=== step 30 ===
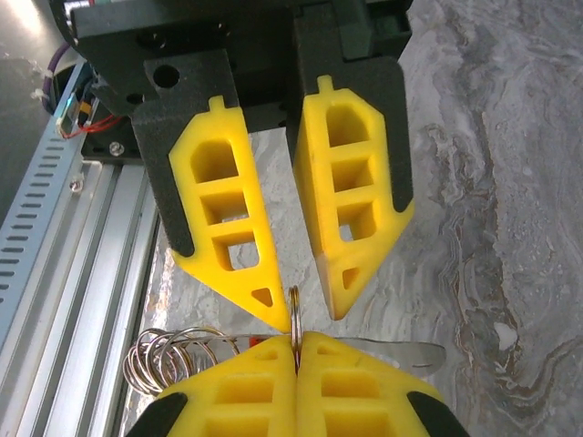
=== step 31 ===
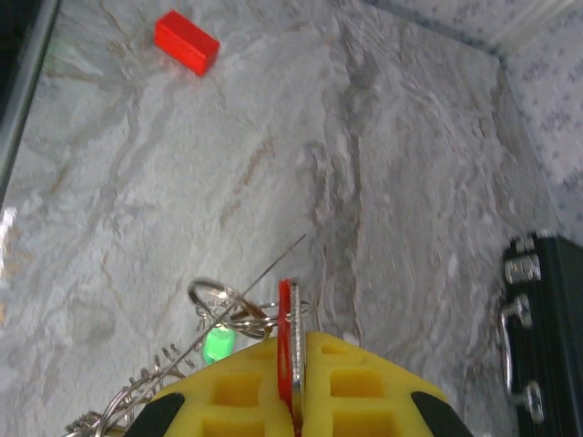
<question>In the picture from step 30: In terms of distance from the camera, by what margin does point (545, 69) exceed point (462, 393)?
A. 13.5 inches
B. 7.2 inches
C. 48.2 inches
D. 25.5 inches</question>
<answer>B</answer>
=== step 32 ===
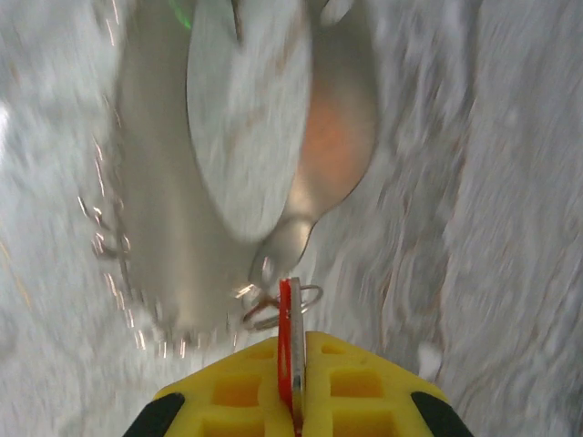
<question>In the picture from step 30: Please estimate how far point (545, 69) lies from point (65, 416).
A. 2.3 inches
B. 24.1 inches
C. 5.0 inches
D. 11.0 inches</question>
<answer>B</answer>
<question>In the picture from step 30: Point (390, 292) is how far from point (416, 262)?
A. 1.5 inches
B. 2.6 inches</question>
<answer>A</answer>
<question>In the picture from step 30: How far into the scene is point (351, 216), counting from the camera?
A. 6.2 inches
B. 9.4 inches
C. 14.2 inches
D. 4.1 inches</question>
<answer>D</answer>
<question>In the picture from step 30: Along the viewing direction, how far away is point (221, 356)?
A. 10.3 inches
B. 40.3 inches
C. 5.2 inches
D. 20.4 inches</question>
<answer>A</answer>
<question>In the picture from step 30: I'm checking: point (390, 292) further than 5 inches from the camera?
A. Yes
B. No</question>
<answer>A</answer>
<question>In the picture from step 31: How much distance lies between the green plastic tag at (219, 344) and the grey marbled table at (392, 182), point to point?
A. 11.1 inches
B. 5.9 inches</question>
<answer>A</answer>
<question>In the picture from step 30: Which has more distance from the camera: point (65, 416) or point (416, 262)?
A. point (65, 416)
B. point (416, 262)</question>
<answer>B</answer>
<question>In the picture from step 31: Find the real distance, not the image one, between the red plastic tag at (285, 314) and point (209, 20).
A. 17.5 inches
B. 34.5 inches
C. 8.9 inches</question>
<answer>A</answer>
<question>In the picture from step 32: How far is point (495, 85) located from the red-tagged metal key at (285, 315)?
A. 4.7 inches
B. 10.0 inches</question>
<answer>B</answer>
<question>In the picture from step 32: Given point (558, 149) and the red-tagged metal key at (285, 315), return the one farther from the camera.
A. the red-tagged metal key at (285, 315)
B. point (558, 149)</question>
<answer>B</answer>
